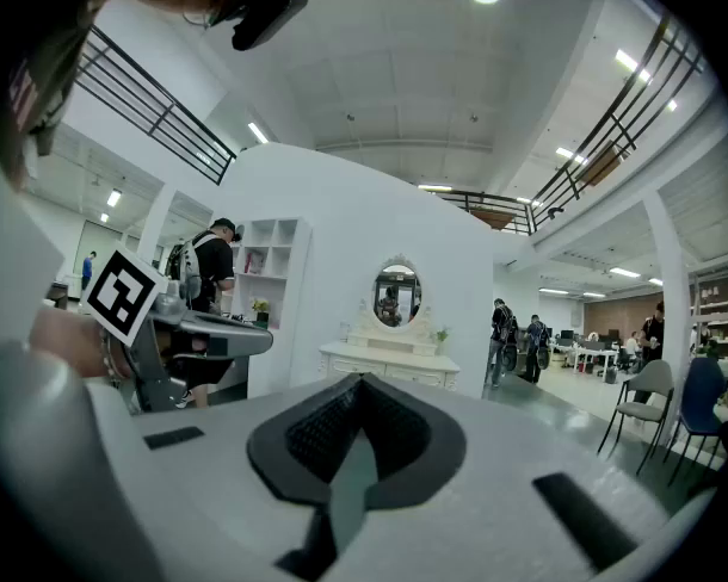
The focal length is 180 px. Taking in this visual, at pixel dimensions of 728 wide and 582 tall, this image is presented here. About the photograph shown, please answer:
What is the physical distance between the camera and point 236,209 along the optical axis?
2186 mm

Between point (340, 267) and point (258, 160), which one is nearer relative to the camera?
point (340, 267)

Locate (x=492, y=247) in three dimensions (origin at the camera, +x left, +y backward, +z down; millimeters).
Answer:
(-1269, -1521, -423)

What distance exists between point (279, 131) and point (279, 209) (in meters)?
3.831

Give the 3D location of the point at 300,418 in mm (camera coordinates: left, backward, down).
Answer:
(26, -62, 52)

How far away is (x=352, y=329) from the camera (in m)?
1.626

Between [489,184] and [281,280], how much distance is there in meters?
6.645

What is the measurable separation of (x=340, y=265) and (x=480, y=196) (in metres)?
3.688

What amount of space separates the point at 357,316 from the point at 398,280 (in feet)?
1.660

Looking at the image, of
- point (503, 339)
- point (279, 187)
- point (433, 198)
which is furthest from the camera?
point (503, 339)

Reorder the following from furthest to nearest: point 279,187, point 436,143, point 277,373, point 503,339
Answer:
point 436,143, point 503,339, point 279,187, point 277,373

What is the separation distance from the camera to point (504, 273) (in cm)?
387.5

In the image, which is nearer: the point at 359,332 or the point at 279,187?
the point at 359,332

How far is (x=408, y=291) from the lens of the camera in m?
1.624

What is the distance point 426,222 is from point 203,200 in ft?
11.550

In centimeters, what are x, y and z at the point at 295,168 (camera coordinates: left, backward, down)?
(95.8, -210.0, -170.4)

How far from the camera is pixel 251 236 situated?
1.841m

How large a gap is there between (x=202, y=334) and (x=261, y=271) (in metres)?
1.984

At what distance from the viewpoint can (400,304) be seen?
162.3cm

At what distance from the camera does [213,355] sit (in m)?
0.135

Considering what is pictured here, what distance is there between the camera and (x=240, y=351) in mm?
153

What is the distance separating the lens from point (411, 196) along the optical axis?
1732mm

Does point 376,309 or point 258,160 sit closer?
point 376,309
